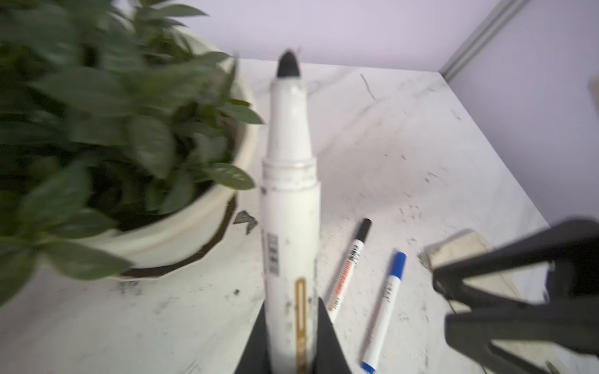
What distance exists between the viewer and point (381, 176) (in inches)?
14.45

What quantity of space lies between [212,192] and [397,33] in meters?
0.53

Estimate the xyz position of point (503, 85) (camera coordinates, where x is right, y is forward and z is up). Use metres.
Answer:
(0.475, 0.530, 0.223)

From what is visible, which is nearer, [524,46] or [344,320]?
[344,320]

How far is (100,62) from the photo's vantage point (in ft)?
0.25

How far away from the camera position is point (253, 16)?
0.35 metres

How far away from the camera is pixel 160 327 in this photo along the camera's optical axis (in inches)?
7.85

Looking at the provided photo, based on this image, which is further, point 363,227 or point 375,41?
point 375,41

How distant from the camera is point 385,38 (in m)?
0.47

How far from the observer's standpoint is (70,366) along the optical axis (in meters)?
0.17

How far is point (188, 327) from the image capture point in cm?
20.6

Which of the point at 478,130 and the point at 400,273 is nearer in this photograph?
the point at 400,273

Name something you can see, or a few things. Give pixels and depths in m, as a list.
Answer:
- white pen (288, 195): 0.046 m

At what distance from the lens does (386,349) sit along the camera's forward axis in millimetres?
254

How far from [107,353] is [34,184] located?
0.17 meters

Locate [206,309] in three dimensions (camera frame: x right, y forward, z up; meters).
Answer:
(-0.091, 0.216, -0.111)

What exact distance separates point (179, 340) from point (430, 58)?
0.72m

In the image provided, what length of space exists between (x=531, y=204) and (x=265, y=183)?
0.64 metres
